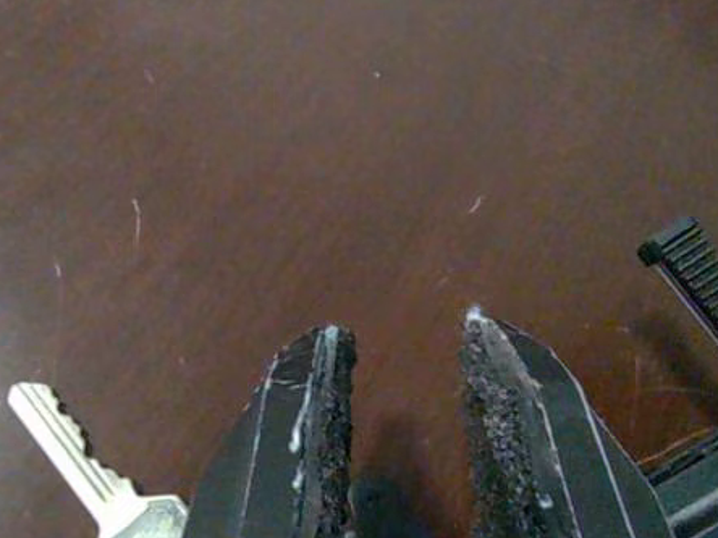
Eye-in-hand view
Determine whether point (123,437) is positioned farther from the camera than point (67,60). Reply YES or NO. NO
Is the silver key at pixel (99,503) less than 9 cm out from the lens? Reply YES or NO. NO
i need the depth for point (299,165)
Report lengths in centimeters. I'd say 17.7 cm.
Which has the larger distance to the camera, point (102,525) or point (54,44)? Farther: point (54,44)
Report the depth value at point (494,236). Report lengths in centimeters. Its depth is about 18.5 cm.
